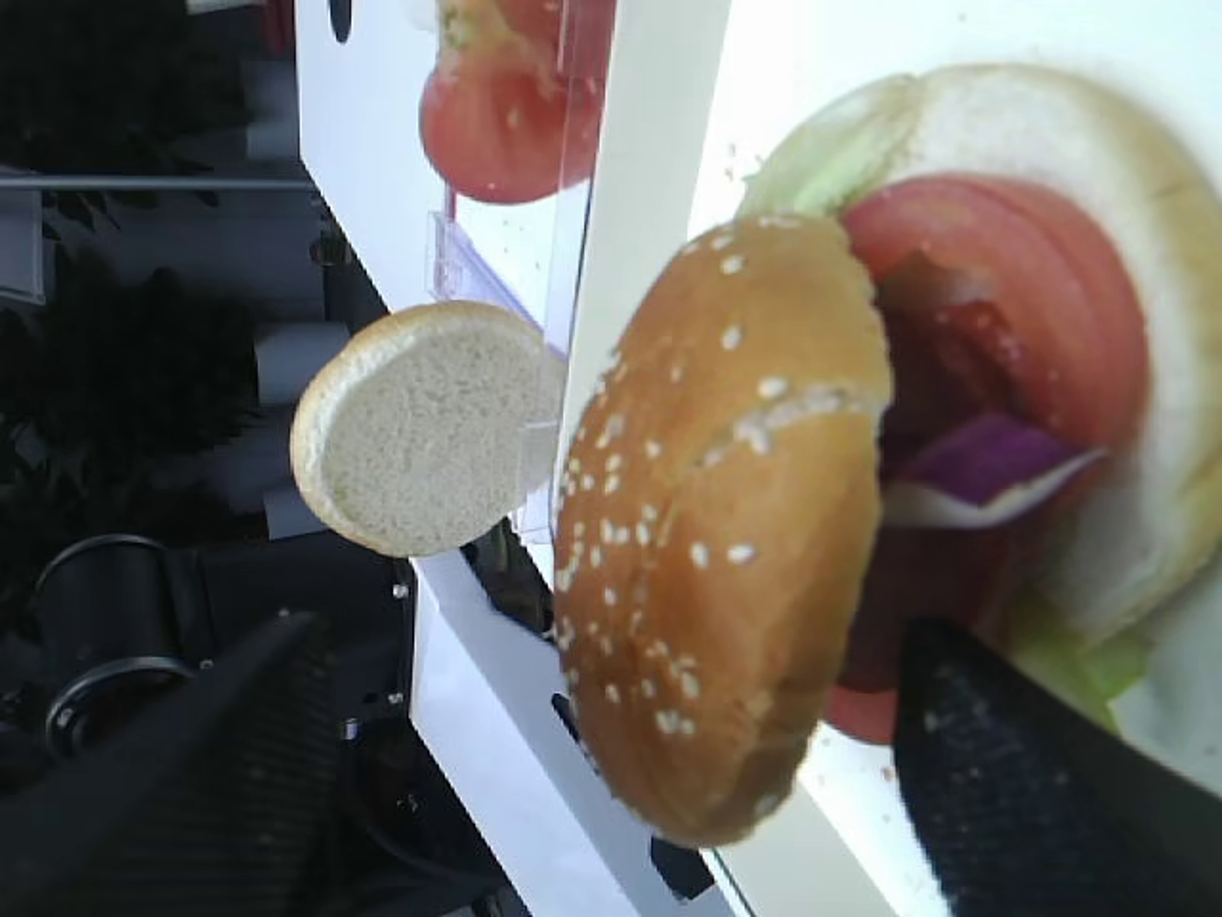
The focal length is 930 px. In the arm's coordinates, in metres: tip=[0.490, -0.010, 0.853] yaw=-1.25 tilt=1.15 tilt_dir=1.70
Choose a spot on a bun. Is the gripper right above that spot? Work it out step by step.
Bun: pixel (718, 520)
Spot straight below the gripper: (615, 687)
Error right in the image ≈ 0.020 m
Error up in the image ≈ 0.027 m
Image right, in the arm's axes = (cos(yaw), sin(yaw)) = (cos(-1.25), sin(-1.25)) = (0.315, -0.949)
Image up, in the arm's axes = (-sin(yaw), cos(yaw)) = (0.949, 0.315)
Move = error right · image right + error up · image up = 0.020 · (0.315, -0.949) + 0.027 · (0.949, 0.315) = (0.032, -0.010) m
Goal = tip + move = (0.490, -0.010) + (0.032, -0.010) = (0.522, -0.020) m
Length of the move = √(0.032² + (-0.010)²) = 0.034 m
Lined up (within 0.02 m)? 0.034 ≥ 0.02, so no
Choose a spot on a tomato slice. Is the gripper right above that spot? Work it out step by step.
Tomato slice: pixel (1007, 300)
Spot straight below the gripper: (615, 687)
Error right in the image ≈ 0.010 m
Error up in the image ≈ 0.048 m
Image right, in the arm's axes = (cos(yaw), sin(yaw)) = (cos(-1.25), sin(-1.25)) = (0.315, -0.949)
Image up, in the arm's axes = (-sin(yaw), cos(yaw)) = (0.949, 0.315)
Move = error right · image right + error up · image up = 0.010 · (0.315, -0.949) + 0.048 · (0.949, 0.315) = (0.049, 0.006) m
Goal = tip + move = (0.490, -0.010) + (0.049, 0.006) = (0.539, -0.004) m
Length of the move = √(0.049² + 0.006²) = 0.049 m
Lined up (within 0.02 m)? 0.049 ≥ 0.02, so no
